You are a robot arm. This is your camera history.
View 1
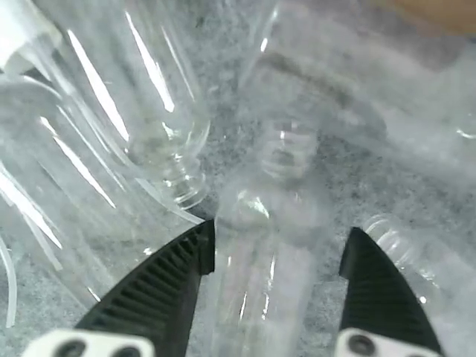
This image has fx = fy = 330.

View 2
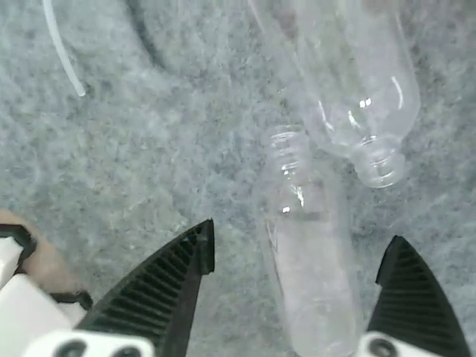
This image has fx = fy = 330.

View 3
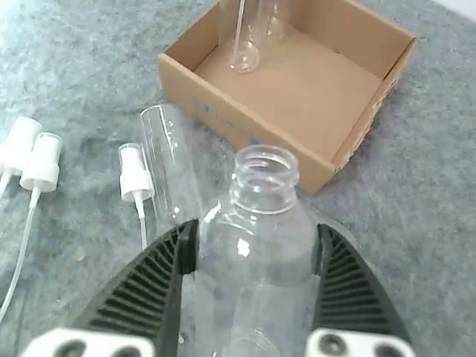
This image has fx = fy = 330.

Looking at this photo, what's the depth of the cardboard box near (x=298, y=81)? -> 0.317 m
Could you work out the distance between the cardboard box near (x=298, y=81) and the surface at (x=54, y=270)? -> 0.254 m
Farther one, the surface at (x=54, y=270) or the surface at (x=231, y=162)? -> the surface at (x=231, y=162)
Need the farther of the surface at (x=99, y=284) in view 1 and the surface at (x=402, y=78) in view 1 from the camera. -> the surface at (x=99, y=284) in view 1
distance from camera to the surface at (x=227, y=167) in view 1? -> 0.144 m
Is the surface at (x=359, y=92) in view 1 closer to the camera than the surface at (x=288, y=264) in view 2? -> yes
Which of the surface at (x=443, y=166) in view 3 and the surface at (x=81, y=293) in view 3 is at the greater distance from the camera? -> the surface at (x=443, y=166) in view 3
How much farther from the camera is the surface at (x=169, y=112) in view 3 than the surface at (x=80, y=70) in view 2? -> 0.143 m
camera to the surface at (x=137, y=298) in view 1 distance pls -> 0.091 m
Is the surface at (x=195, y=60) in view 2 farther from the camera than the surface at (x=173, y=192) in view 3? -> no
